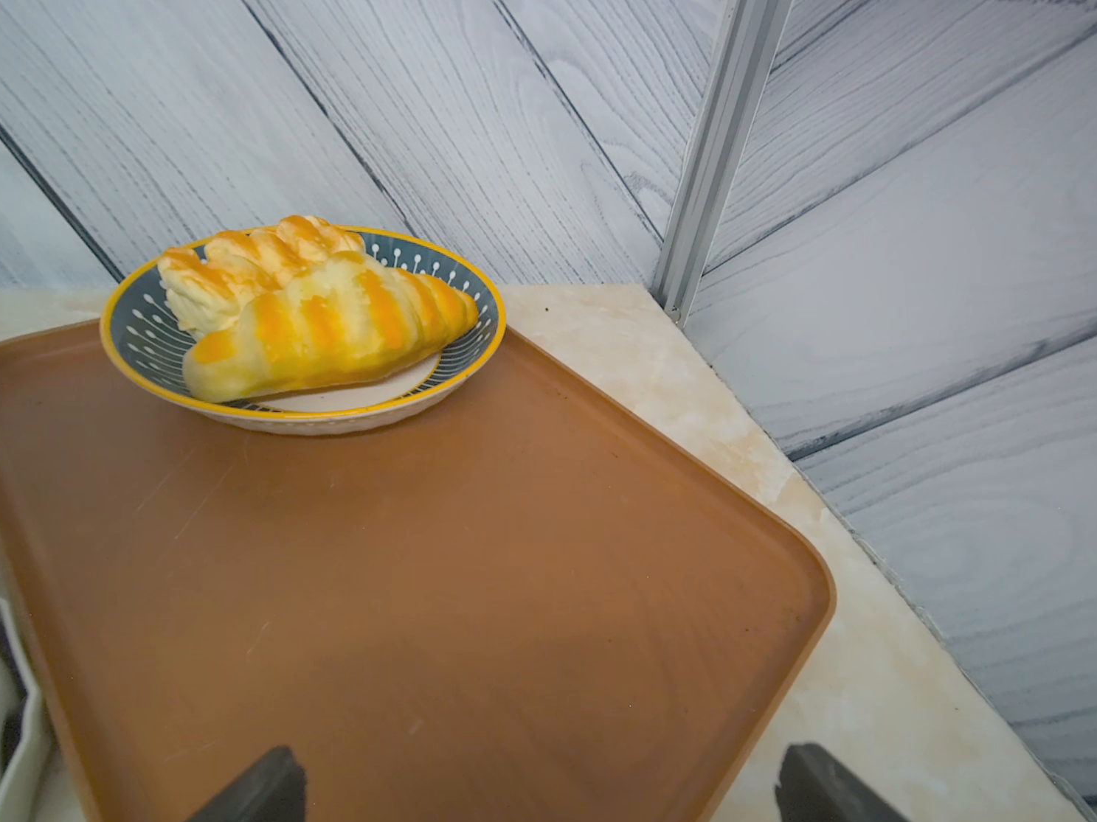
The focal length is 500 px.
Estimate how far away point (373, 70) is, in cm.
31.1
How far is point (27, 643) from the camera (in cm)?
16.7
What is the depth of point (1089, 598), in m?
0.228
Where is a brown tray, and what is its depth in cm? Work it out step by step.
Position in the image: (480, 600)
Opposite edges: (13, 598), (828, 619)
Size in the image = √((828 - 13)² + (619 - 598)²) = 815 px
Physical size ≈ 32.0 cm
Distance = focal length × physical size / size in the image = 500 × 32.0 / 815 = 19.6 cm
